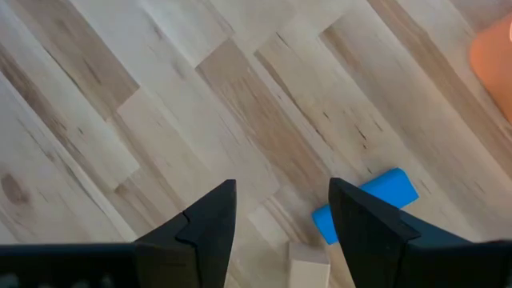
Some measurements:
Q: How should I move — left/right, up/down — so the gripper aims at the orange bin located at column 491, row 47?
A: Right: 0.143 metres, then up: 0.056 metres
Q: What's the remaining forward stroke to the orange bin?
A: Roughly 0.088 metres
